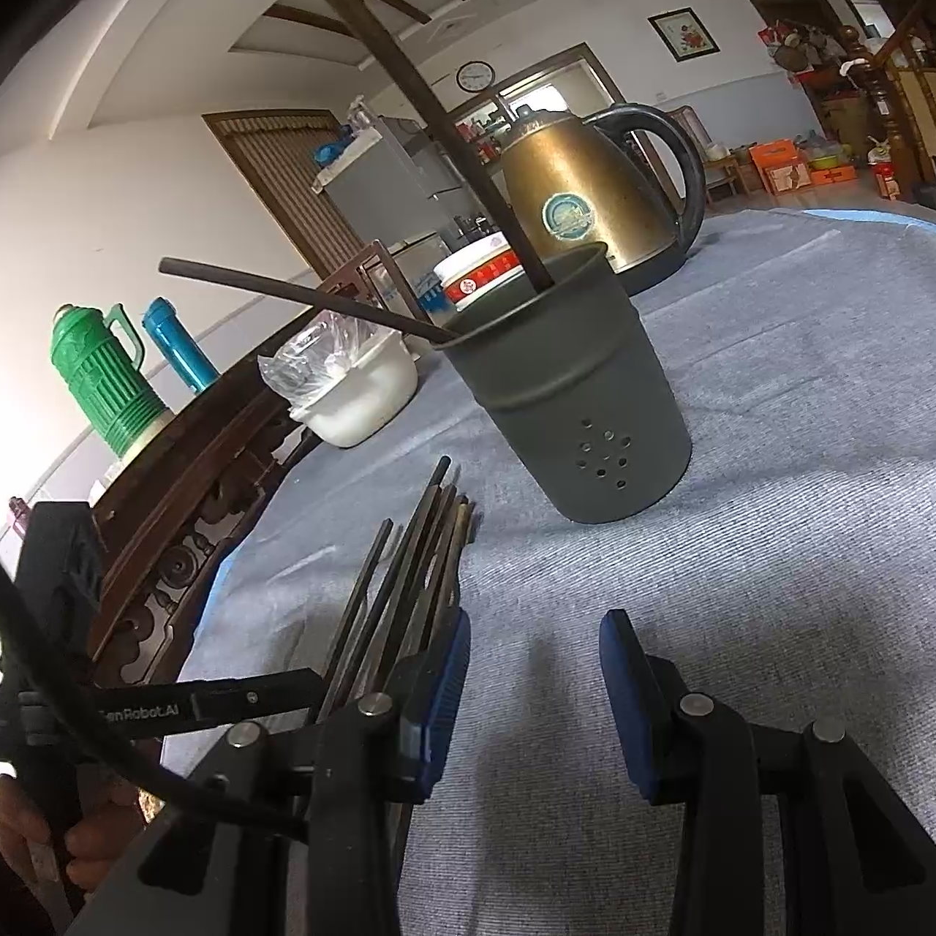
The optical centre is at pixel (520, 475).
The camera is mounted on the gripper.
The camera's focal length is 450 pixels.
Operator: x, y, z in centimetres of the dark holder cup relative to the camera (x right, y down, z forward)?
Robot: (1.2, -4.5, 15.0)
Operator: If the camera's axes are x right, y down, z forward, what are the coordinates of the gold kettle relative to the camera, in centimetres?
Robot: (4.1, -29.4, 34.8)
